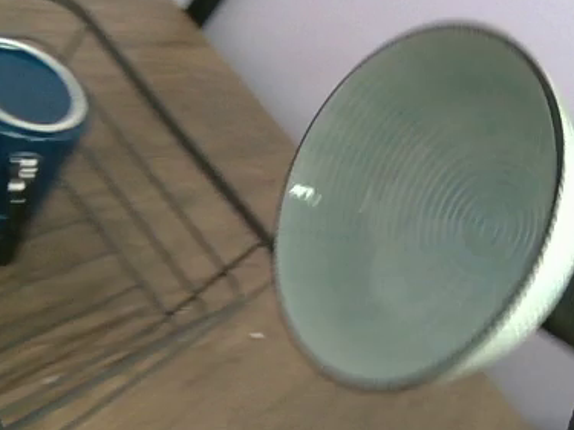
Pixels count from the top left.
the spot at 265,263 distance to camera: 551 millimeters.
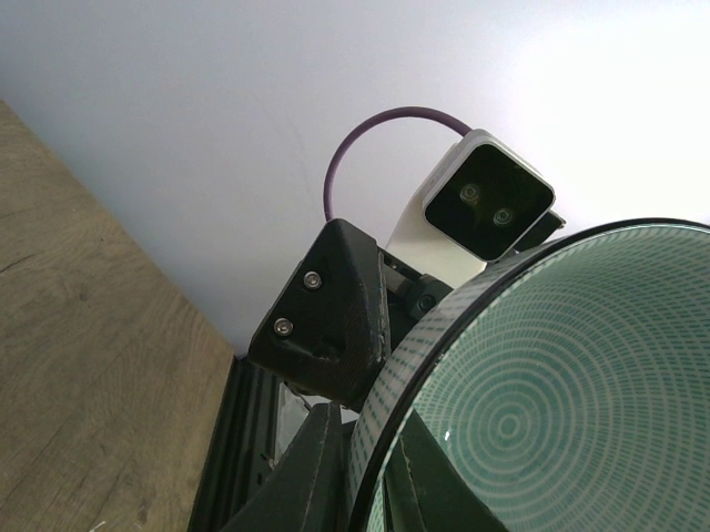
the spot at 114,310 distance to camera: 449 millimeters.
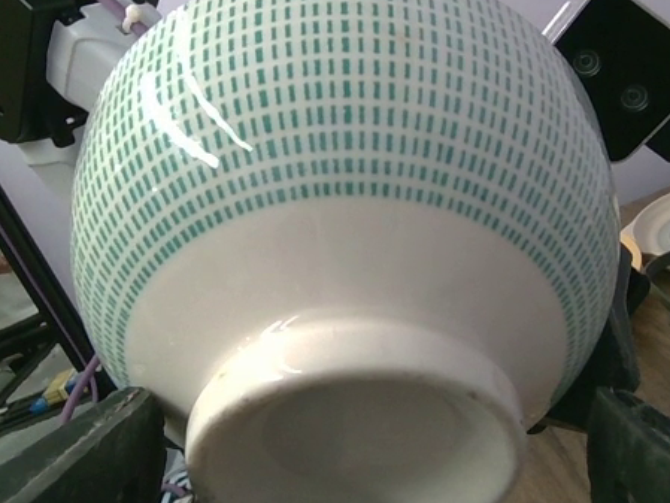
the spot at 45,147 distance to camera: 393 millimeters.
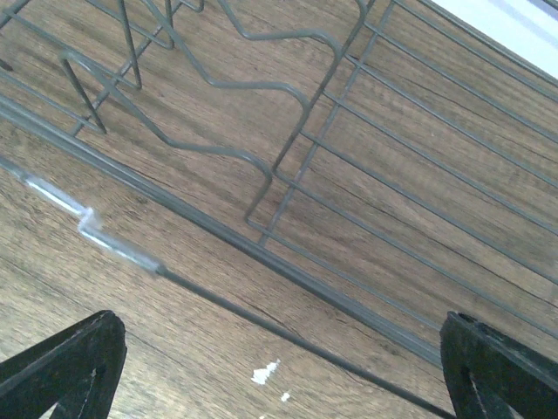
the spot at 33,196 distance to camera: 179 millimeters.
